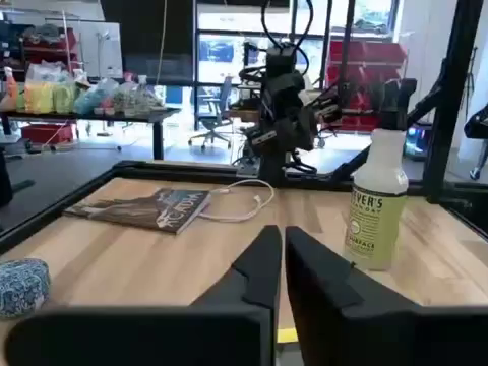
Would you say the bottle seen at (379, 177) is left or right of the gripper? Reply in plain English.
The lateral correction needed for the bottle seen at (379, 177) is to the right.
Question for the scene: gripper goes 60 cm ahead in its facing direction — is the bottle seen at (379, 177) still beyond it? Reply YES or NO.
NO.
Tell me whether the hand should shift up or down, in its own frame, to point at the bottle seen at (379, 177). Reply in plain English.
For pointing at the bottle seen at (379, 177), the required vertical shift in gripper coordinates is down.
